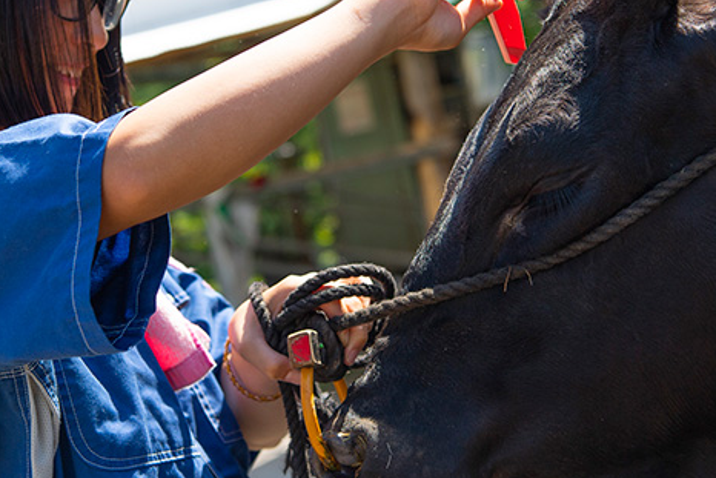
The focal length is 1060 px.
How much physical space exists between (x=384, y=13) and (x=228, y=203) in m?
6.74

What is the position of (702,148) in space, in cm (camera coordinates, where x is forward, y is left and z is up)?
(155, -51, 13)

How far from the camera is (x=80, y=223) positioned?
129 centimetres

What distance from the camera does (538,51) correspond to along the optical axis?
1.66m

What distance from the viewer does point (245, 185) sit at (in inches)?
337

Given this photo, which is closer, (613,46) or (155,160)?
(155,160)

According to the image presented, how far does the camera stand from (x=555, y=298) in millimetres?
1582

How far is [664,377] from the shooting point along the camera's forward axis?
158 centimetres

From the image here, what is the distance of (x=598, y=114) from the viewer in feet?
5.07

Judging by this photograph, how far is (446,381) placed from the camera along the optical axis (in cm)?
159

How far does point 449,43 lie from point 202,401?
747mm

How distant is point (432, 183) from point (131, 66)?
2397mm

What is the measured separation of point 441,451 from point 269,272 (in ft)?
27.5

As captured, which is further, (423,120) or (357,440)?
(423,120)

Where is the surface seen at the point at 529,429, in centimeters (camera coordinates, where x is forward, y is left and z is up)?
(161, -26, -29)

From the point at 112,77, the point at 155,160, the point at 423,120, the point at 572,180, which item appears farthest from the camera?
the point at 423,120

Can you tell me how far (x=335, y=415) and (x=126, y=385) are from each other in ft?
1.07

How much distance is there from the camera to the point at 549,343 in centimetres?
159

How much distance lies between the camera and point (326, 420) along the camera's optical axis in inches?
66.8

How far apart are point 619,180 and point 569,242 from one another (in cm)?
12

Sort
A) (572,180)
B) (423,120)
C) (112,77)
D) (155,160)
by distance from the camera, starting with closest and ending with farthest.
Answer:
(155,160) → (572,180) → (112,77) → (423,120)

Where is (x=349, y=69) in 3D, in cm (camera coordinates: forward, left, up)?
(136, 1, 22)
